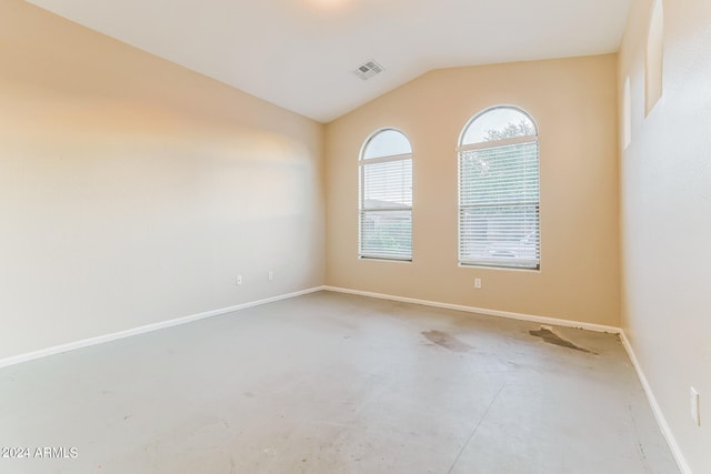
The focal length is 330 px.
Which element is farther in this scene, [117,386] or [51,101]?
[51,101]

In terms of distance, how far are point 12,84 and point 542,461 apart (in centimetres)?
459

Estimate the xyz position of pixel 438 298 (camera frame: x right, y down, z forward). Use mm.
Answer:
(1168, 863, 4633)

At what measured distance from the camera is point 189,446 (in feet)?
5.49

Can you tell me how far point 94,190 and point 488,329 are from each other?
4300 mm

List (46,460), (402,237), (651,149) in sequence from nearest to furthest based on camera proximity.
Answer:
(46,460) < (651,149) < (402,237)

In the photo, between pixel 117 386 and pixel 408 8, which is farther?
pixel 408 8

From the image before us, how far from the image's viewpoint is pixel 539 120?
153 inches

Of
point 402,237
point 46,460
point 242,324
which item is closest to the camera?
point 46,460

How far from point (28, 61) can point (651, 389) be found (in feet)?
17.6

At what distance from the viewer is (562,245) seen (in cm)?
378

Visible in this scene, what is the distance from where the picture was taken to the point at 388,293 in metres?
5.15

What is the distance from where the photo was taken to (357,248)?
555 cm

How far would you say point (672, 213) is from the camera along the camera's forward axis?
5.61ft

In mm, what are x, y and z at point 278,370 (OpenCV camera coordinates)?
(-613, 1058, 2604)

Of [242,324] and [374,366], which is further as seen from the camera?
[242,324]

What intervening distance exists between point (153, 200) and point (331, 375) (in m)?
2.77

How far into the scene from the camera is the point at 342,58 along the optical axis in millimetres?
4043

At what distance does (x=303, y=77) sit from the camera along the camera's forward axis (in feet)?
14.3

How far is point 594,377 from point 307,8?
13.3 ft

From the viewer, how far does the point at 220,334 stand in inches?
136

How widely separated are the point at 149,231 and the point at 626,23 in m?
5.14

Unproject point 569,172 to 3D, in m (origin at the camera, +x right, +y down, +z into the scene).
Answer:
(2.43, -0.73, 3.73)
